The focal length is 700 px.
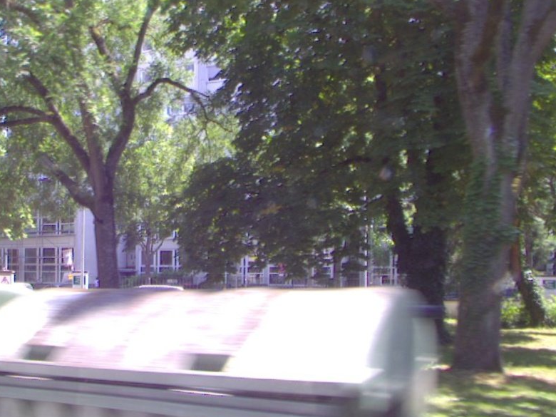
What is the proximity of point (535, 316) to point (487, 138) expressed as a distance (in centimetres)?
1520

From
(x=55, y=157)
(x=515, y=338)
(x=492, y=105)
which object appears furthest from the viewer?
(x=515, y=338)

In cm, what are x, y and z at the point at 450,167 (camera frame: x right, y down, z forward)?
(313, -71, 1442)

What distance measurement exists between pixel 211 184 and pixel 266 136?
325cm

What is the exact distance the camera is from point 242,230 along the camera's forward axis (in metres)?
17.8

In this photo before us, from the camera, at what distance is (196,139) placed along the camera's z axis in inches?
846

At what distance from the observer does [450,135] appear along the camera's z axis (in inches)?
578

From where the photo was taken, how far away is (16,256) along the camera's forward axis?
5427 cm

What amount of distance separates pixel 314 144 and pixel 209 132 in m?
5.10

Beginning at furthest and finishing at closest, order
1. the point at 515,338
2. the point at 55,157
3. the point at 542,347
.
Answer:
the point at 515,338, the point at 542,347, the point at 55,157

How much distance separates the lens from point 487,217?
10.4m

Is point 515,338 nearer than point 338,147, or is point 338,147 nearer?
point 338,147

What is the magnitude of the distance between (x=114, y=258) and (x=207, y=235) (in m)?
4.04

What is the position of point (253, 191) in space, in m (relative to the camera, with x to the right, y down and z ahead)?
(-0.76, -0.46, 20.39)

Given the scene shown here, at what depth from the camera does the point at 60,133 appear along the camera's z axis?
17.1 metres

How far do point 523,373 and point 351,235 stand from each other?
655 cm

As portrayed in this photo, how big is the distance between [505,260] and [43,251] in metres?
49.3

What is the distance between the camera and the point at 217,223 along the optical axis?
64.7 feet

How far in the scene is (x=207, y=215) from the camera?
1699 cm

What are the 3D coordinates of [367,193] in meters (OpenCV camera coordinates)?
(2.06, -0.32, 18.04)

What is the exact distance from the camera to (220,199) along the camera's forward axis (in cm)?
1764

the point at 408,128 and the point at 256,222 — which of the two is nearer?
the point at 408,128

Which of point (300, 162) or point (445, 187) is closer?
point (445, 187)
